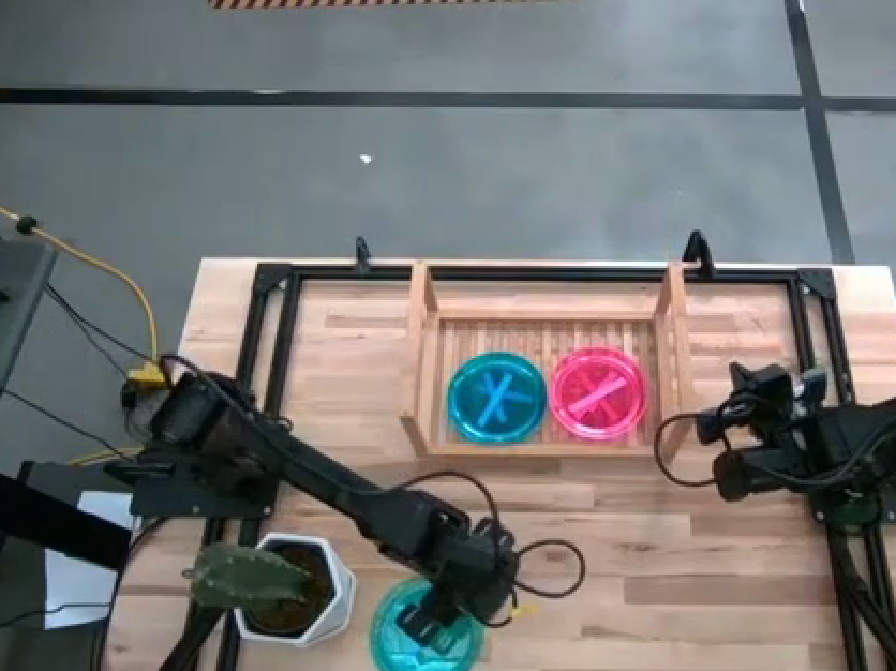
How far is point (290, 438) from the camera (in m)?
0.675
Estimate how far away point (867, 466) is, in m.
0.896
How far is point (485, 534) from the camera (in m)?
0.907
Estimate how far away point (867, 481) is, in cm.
89.5
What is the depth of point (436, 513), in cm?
75.6
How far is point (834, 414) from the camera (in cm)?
76.8
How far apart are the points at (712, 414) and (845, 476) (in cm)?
18.0
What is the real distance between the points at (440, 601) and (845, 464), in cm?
51.7
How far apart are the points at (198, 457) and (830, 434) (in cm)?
66.5
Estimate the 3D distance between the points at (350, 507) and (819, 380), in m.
0.606
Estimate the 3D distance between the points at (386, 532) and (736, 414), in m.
0.479
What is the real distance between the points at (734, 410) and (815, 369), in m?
0.118
